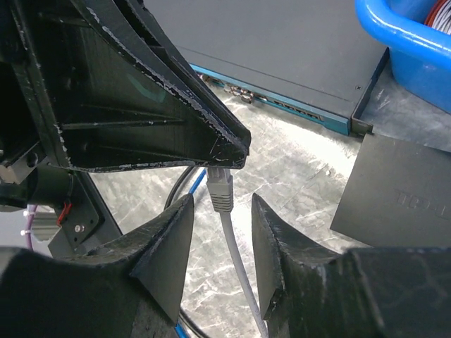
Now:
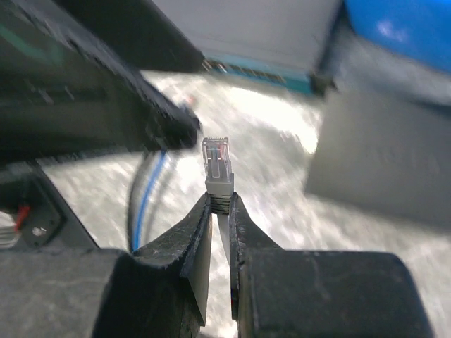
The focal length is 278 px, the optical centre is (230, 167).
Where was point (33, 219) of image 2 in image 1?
[76, 216]
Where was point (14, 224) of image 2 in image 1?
[56, 218]
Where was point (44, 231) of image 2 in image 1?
[83, 228]
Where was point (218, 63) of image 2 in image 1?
[262, 97]
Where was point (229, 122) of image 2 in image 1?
[266, 151]
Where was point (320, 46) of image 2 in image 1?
[361, 94]
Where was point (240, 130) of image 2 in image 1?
[276, 159]
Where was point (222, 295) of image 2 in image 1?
[242, 313]
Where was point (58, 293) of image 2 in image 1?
on the gripper
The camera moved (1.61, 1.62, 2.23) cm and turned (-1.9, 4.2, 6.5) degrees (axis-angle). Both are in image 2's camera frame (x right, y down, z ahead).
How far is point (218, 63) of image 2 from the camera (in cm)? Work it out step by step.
Same point in image 1: (262, 97)
Lens distortion: small
Without the rotation = (262, 97) rotated by (1.9, -4.2, -6.5) degrees = (233, 85)
Parallax in y = 85 - 63 = 22 px
Pixels from centre = 85 - 167 = -82 px
Depth = (focal length × move down - pixels from centre × move ahead) / parallax = (278 × 1.62 - (-82) × 2.23) / 22 = (450.36 - (-182.86)) / 22 = 633.22 / 22 = 28.8 cm
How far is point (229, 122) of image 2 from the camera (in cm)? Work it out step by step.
Same point in image 1: (266, 151)
Lens distortion: small
Without the rotation = (266, 151) rotated by (1.9, -4.2, -6.5) degrees = (243, 139)
Parallax in y = 139 - 122 = 17 px
Pixels from centre = 139 - 167 = -28 px
Depth = (focal length × move down - pixels from centre × move ahead) / parallax = (278 × 1.62 - (-28) × 2.23) / 17 = (450.36 - (-62.44)) / 17 = 512.8 / 17 = 30.2 cm
